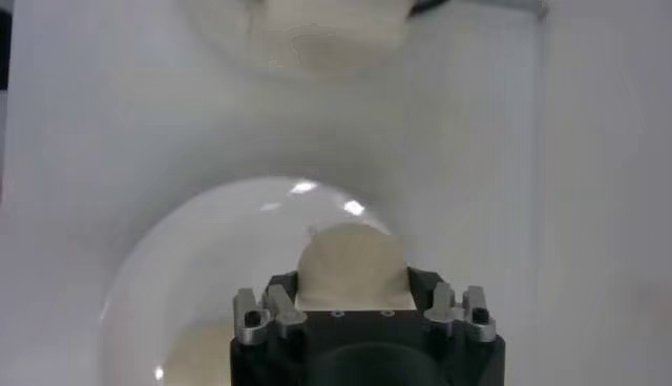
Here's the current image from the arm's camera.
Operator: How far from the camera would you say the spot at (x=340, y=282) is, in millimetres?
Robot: 226 millimeters
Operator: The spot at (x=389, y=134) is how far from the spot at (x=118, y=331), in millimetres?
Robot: 335 millimeters
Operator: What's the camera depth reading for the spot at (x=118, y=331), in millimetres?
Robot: 313 millimeters
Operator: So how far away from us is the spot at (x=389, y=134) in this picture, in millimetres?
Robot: 403 millimeters
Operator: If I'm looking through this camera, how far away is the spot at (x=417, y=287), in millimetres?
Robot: 212 millimeters
